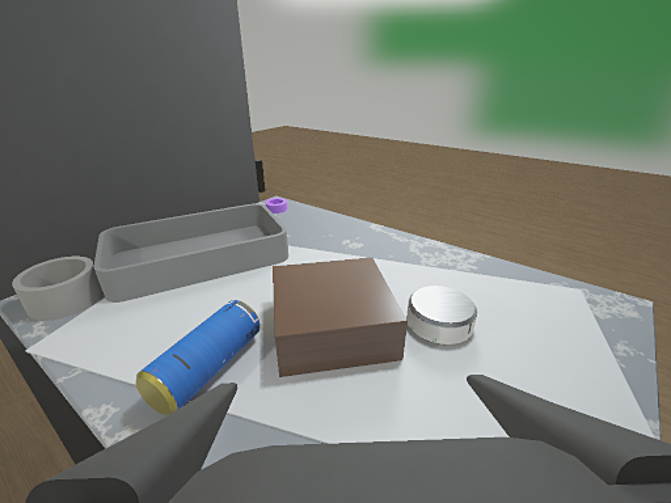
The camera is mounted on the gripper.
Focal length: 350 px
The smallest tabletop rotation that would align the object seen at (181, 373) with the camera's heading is 27 degrees.
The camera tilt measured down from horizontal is 28 degrees.
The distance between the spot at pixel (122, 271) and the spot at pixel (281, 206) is 38.1 cm.
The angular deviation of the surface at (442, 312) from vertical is 90 degrees.
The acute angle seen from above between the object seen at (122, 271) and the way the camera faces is 63 degrees.
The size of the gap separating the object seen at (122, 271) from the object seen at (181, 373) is 12.9 cm.
